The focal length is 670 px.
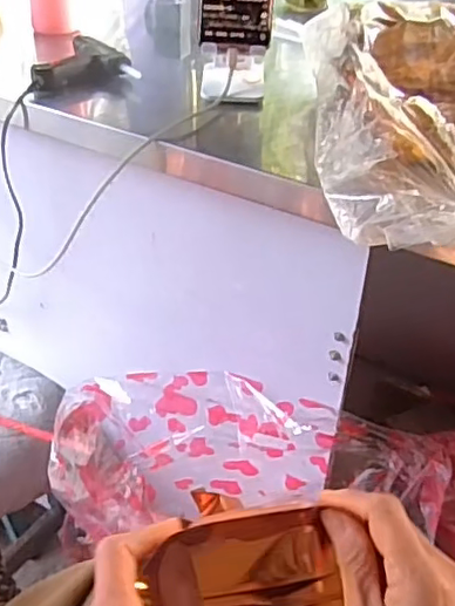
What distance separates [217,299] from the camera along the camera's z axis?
672mm

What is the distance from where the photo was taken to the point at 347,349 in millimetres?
619

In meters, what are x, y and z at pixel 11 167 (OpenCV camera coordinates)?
(-0.229, -0.144, 0.698)

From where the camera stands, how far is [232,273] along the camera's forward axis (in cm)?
64.9

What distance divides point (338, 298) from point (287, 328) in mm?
71

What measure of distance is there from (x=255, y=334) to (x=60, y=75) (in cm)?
32.6

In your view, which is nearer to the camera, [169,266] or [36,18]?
[169,266]

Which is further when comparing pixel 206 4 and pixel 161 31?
pixel 161 31

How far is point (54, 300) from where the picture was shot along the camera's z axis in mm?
818

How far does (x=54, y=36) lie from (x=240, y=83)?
0.289m

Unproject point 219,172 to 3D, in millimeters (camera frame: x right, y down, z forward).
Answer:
(-7, -127, 647)

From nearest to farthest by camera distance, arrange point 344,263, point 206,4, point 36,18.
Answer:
point 344,263 < point 206,4 < point 36,18

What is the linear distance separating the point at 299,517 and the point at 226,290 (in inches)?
12.77

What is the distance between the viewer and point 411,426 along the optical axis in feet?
4.070

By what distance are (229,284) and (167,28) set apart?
0.579 m

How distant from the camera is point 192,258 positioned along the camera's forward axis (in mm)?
661

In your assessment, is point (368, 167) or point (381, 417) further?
point (381, 417)

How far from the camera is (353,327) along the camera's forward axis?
604 mm

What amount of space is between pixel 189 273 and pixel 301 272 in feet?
0.412

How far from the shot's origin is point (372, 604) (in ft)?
1.085

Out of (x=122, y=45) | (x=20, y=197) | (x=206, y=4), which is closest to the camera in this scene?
(x=206, y=4)

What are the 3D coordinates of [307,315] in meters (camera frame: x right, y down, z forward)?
(0.076, 0.012, 0.629)

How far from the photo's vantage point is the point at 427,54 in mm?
551
